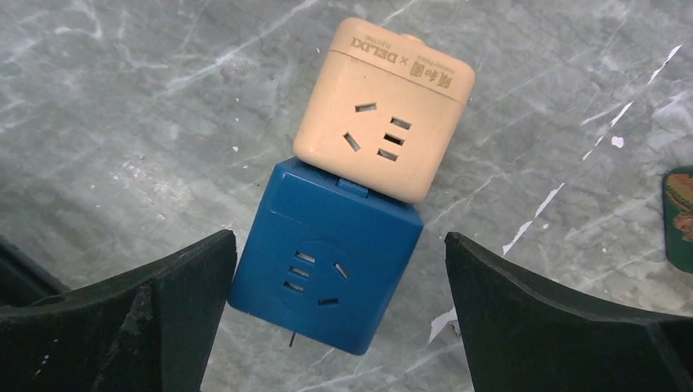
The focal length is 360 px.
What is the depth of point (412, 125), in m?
0.132
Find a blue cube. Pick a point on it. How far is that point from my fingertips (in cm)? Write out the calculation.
Where the fingertips would meet: pixel (339, 239), depth: about 14.9 cm
Blue cube: pixel (333, 237), depth: about 12.9 cm
Forward = object depth - fingertip depth = 12.9 - 14.9 = -2.0 cm
Right of the fingertips: about -0.2 cm
Down from the fingertips: about -0.3 cm
Distance = sqrt(forward^2 + right^2 + down^2) = sqrt((-2.0)^2 + (-0.2)^2 + (-0.3)^2) = 2.0 cm
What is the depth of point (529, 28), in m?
0.190
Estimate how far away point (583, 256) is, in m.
0.196
